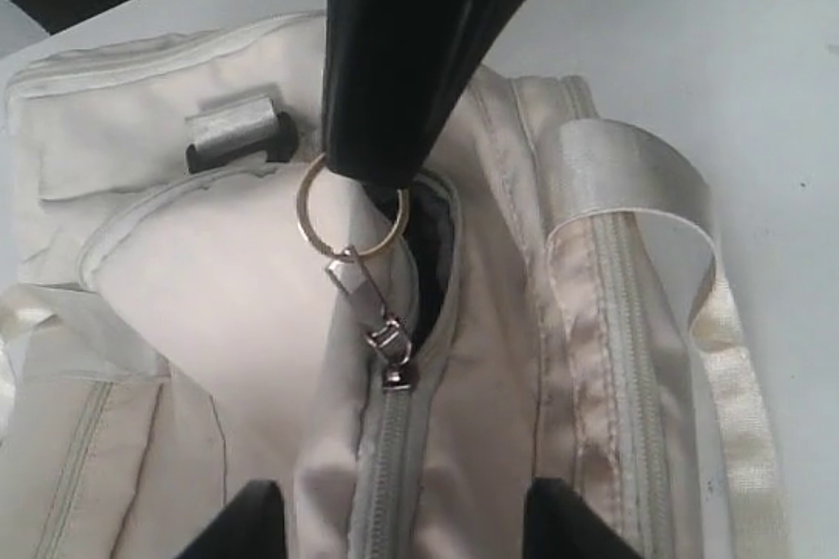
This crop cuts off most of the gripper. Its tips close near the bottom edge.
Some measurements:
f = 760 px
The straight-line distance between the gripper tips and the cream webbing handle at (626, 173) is 0.147 meters.
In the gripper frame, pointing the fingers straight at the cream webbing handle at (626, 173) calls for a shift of 0.067 meters right and 0.036 meters up.
